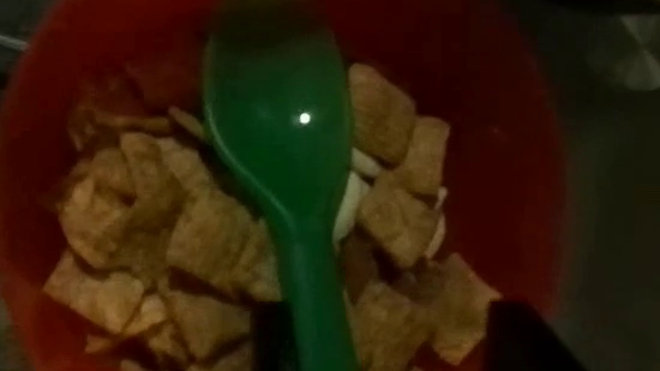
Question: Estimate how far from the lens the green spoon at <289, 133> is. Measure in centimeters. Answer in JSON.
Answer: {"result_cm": 19.0}

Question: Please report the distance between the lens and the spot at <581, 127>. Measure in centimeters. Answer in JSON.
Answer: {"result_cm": 28.6}

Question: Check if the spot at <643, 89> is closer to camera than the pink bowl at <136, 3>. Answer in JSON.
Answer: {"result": false}

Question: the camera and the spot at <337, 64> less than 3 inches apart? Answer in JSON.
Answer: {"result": false}

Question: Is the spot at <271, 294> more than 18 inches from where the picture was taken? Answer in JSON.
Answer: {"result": false}

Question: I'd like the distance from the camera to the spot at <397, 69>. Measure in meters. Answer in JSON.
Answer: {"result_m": 0.214}

